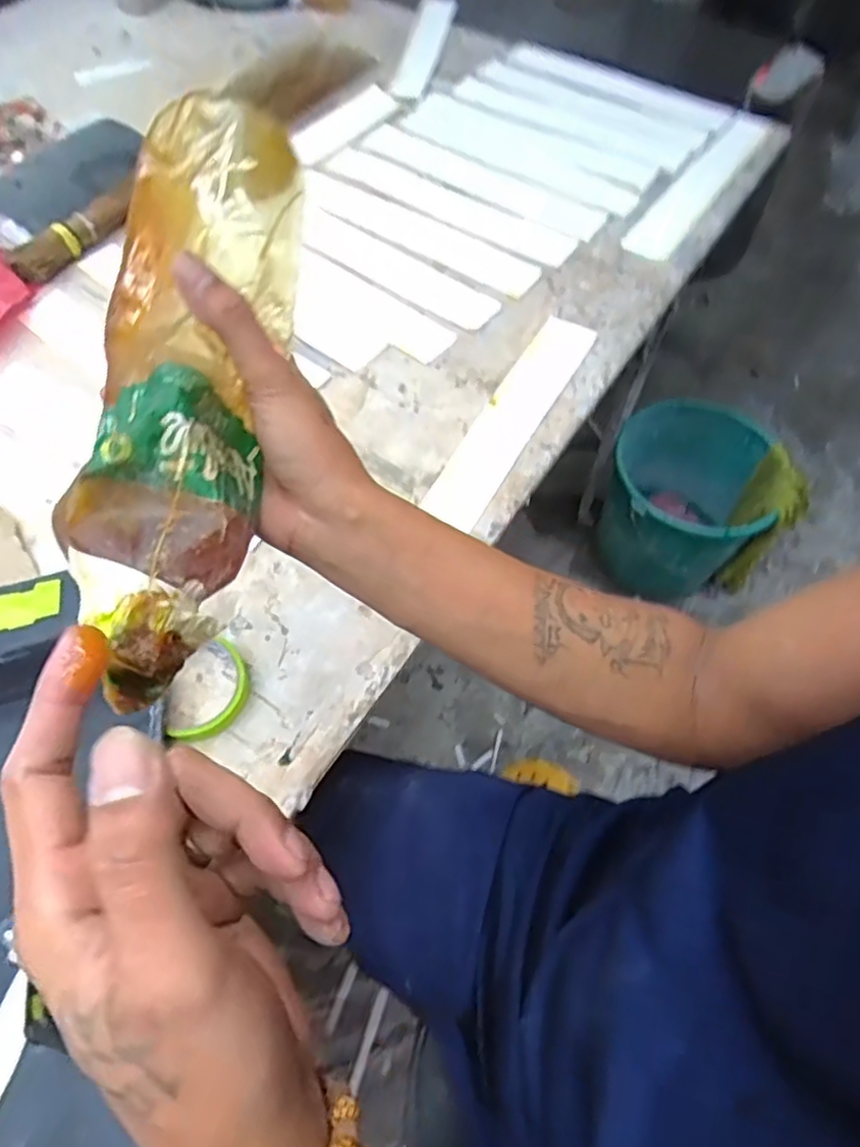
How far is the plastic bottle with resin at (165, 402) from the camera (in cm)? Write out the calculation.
Opposite edges: (259, 108), (118, 711)
Real span ≈ 30.3 cm
Span in the image = √((259 - 118)² + (711 - 108)²) = 619 px
Focal length ≈ 670 px
Distance from the camera = focal length · real span / span in the image = 670 · 30.3 / 619 = 32.8 cm
